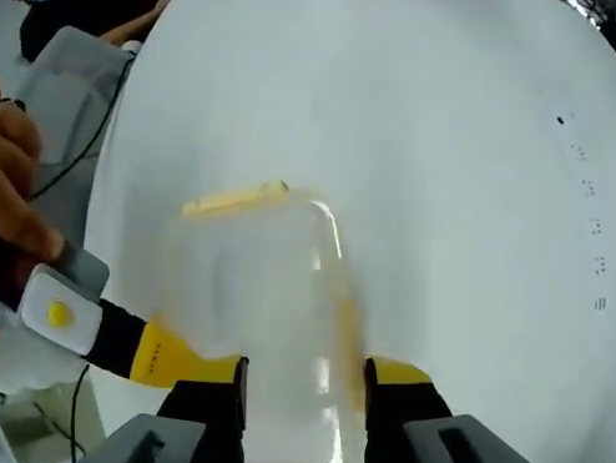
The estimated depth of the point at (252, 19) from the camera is 273 mm.
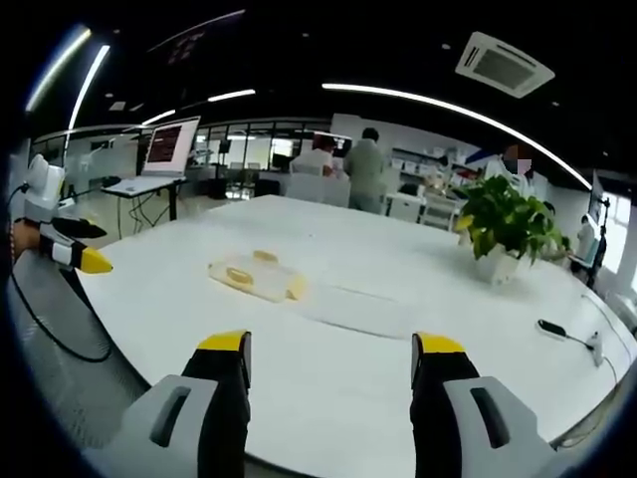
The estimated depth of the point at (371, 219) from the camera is 1064 mm.
